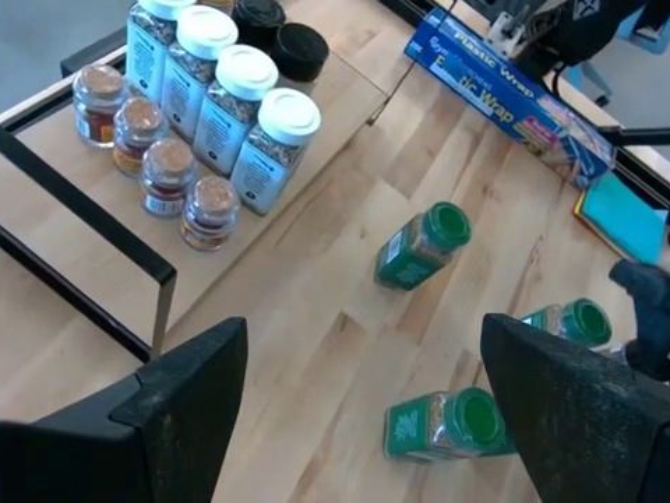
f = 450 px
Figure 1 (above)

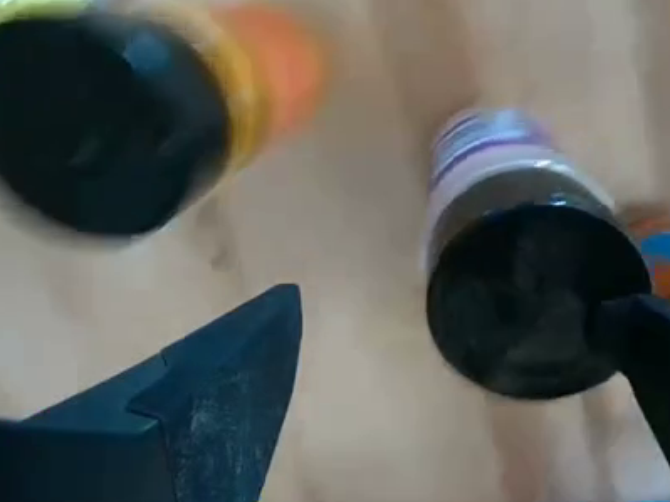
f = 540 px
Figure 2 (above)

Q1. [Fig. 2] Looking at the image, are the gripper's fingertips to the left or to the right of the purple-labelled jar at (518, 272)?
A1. left

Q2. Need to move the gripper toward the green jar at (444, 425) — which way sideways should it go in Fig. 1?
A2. right

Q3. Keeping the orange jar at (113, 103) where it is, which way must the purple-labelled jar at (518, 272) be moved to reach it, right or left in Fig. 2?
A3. left

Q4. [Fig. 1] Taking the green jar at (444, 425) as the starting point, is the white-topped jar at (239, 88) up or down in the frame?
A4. up

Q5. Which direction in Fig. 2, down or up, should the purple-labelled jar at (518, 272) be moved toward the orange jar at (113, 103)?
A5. up

